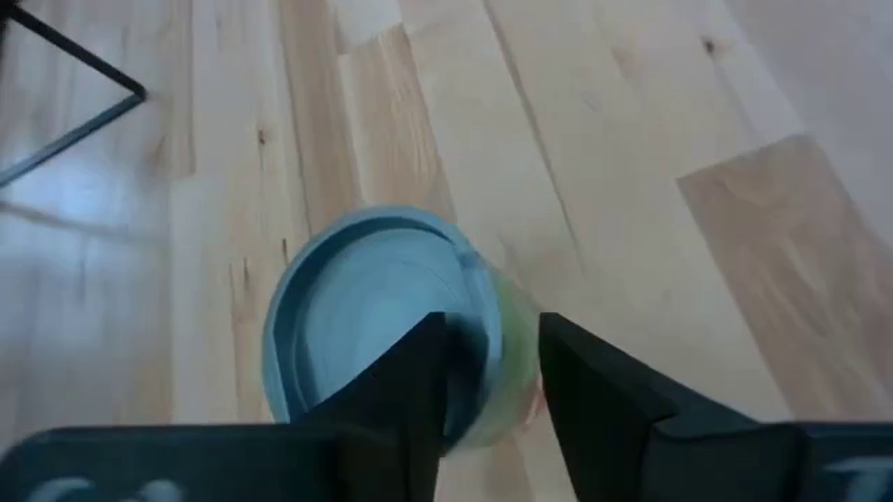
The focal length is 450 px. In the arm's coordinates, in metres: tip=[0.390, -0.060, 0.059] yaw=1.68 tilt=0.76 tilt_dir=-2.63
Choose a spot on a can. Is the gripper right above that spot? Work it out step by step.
Can: at (392, 267)
Where the gripper would land: (493, 334)
Gap right in the picture: about -0.027 m
Gap up in the picture: about 0.020 m
Picture right, in the arm's axes = (cos(yaw), sin(yaw)) = (cos(1.68), sin(1.68)) = (-0.109, 0.994)
Picture up, in the arm's axes = (-sin(yaw), cos(yaw)) = (-0.994, -0.109)
Move = gap right * picture right + gap up * picture up = -0.027 * (-0.109, 0.994) + 0.020 * (-0.994, -0.109) = (-0.017, -0.029) m
Goal = tip + move = (0.390, -0.060) + (-0.017, -0.029) = (0.373, -0.089) m
Distance to move = sqrt((-0.017)^2 + (-0.029)^2) = 0.034 m
Lined up (within 0.02 m)? 0.034 >= 0.02, so no
